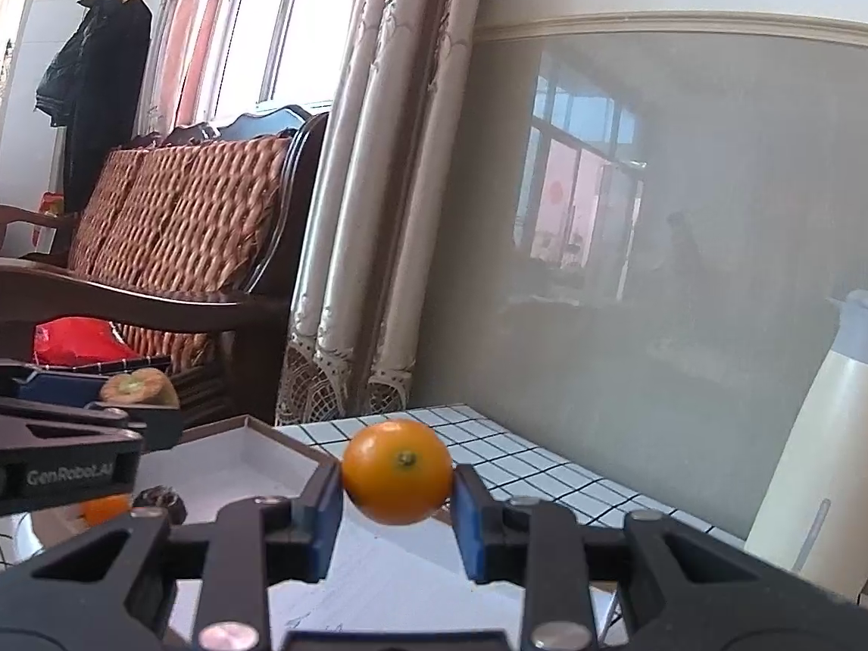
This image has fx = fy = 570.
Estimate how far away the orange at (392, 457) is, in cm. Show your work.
True span: about 2.7 cm
Edge pixels: (381, 422), (414, 523)
Apparent span = sqrt((414 - 381)^2 + (523 - 422)^2) = 106 px
Depth = focal length * true span / apparent span = 570 * 2.7 / 106 = 14.5 cm
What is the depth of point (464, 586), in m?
0.366
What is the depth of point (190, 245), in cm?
108.0
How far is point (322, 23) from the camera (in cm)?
128.5
